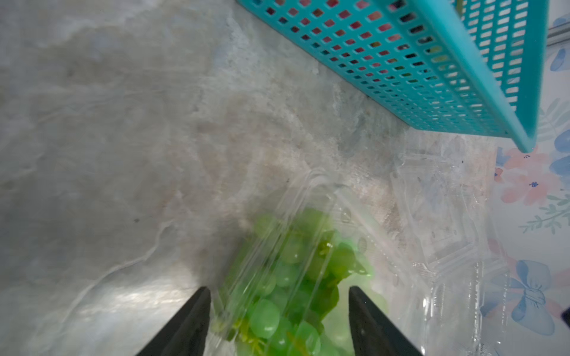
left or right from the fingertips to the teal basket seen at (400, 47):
right
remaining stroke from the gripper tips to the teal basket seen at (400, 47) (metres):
0.09
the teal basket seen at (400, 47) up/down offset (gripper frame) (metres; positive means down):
-0.10
